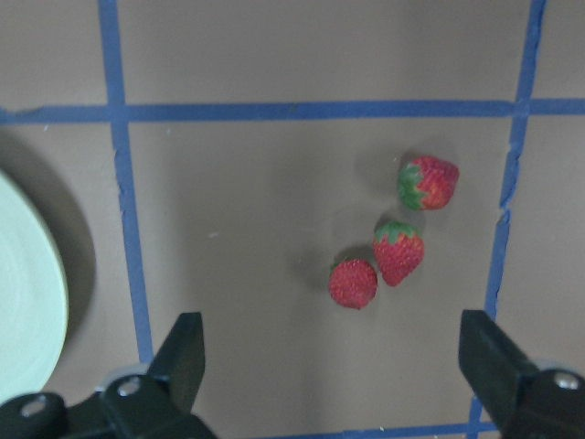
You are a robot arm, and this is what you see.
sensor-to-strawberry at (427,180) distance:
23.9 centimeters
the strawberry at (427,180) est. width:
3.1 centimeters
3D dist the strawberry at (427,180) to the plate at (33,285):
23.9 centimeters
